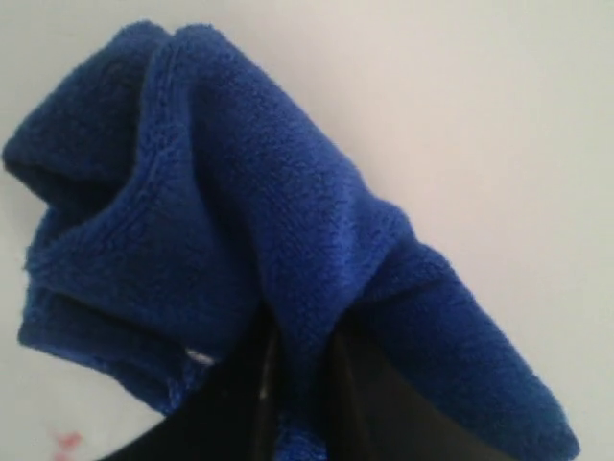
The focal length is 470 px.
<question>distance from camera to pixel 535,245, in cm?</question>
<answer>14.2 cm</answer>
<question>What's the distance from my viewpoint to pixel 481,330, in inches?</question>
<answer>4.0 in</answer>
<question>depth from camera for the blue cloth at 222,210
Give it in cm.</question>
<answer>9.6 cm</answer>
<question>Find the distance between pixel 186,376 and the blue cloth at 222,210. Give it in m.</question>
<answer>0.038 m</answer>
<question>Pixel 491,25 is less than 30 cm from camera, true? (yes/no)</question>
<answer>yes</answer>
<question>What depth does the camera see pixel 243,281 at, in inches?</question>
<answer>3.9 in</answer>
